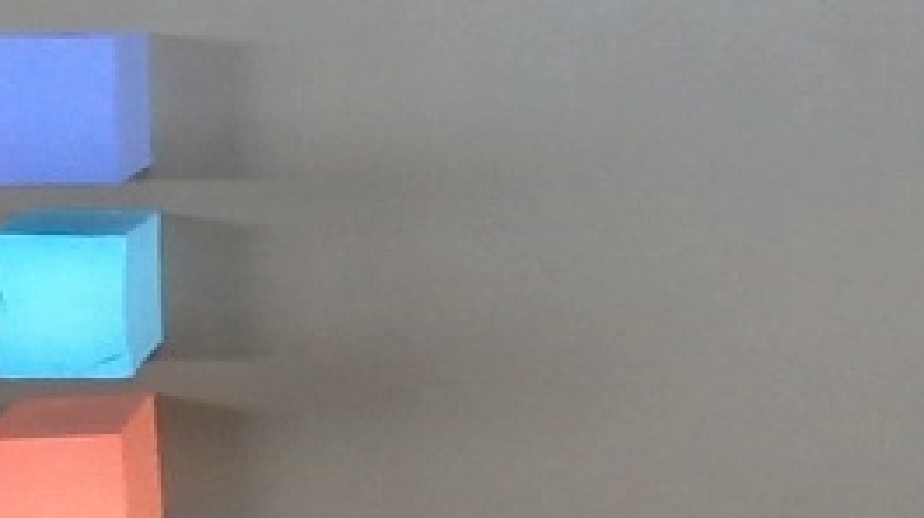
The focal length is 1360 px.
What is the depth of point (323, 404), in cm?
63.5
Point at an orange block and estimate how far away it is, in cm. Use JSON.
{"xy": [68, 481], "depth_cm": 56.7}
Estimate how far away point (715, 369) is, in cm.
64.5
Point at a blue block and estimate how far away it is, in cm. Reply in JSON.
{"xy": [54, 99], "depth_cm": 54.2}
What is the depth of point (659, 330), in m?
0.64
